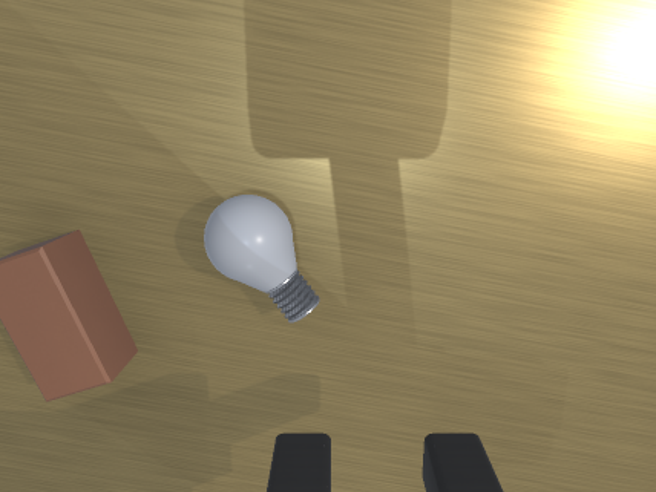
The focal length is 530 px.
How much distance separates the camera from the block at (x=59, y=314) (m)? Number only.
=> 0.148
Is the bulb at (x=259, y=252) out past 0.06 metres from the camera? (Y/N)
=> Y
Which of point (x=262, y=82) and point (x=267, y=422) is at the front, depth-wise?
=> point (x=262, y=82)
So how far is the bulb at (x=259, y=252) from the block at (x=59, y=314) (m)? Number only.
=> 0.060
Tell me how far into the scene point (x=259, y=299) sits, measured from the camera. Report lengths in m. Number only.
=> 0.169
